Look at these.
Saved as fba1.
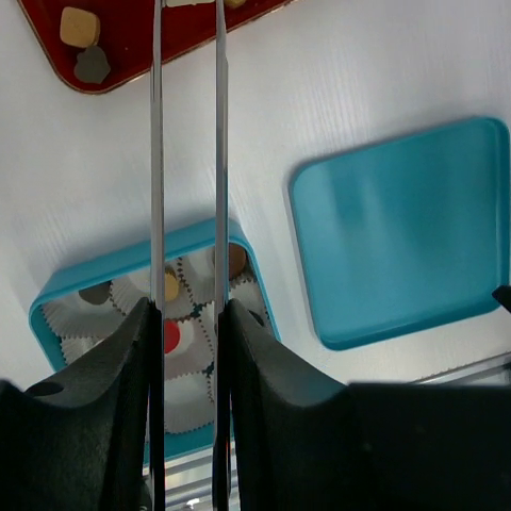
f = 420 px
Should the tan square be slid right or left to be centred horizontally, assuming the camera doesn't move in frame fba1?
right

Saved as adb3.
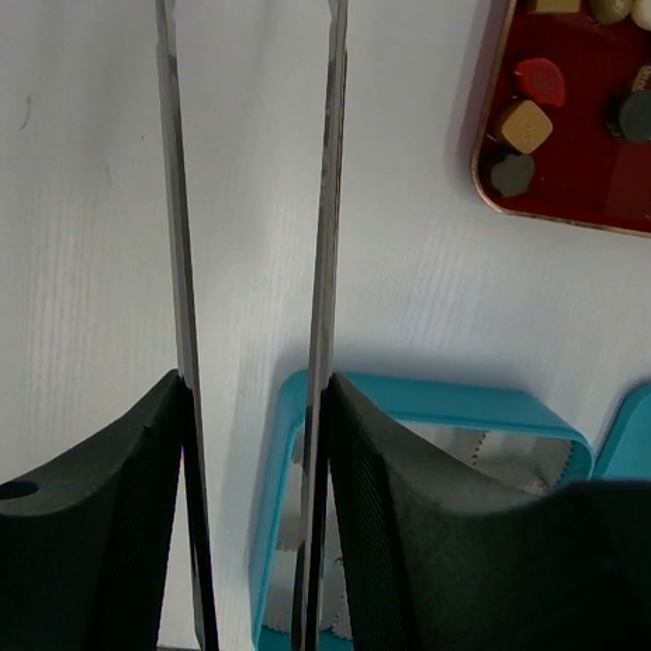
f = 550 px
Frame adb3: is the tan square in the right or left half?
right

